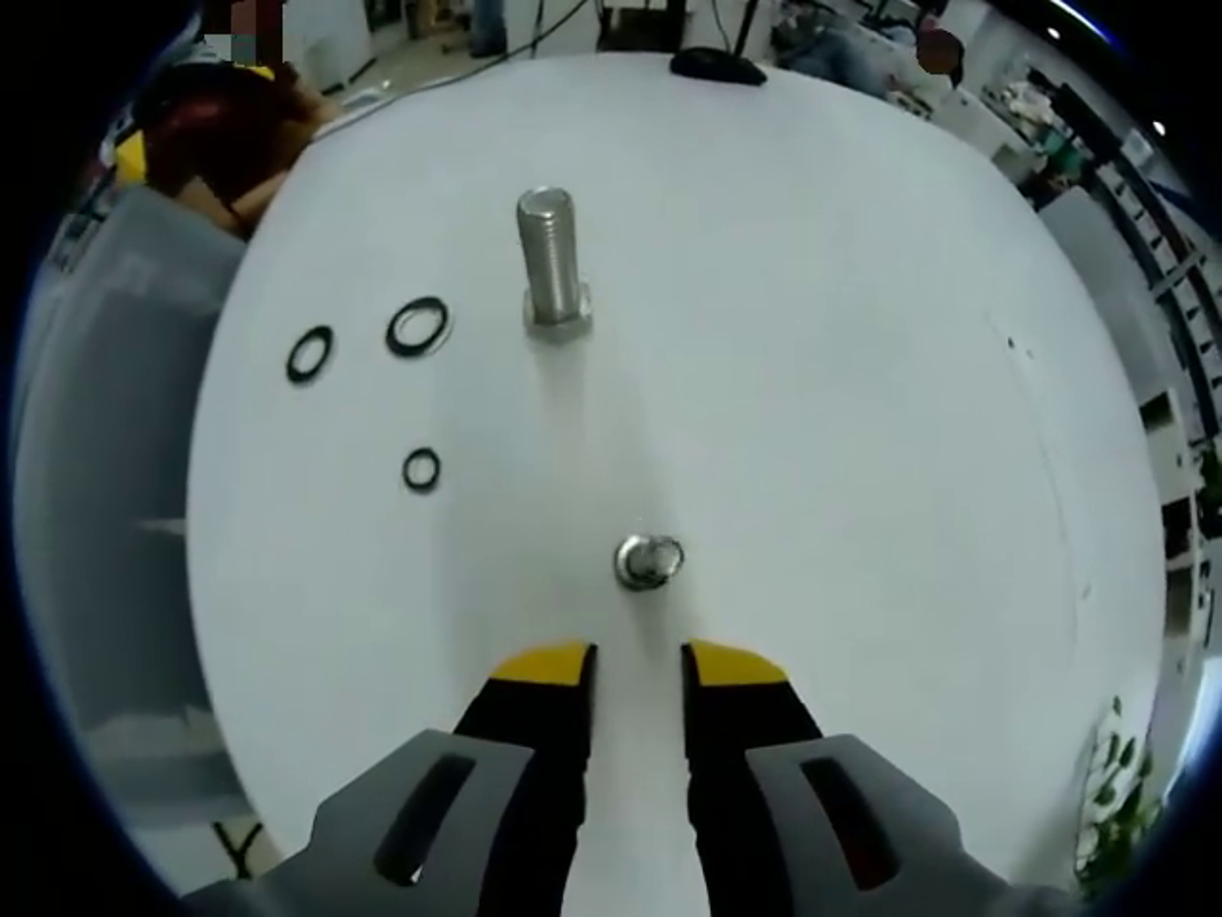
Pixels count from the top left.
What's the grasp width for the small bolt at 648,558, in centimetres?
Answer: 2.5 cm
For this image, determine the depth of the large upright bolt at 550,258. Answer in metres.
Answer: 0.125 m
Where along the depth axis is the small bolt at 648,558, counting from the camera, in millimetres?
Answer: 144 mm
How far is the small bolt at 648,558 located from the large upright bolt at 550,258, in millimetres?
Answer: 112 mm
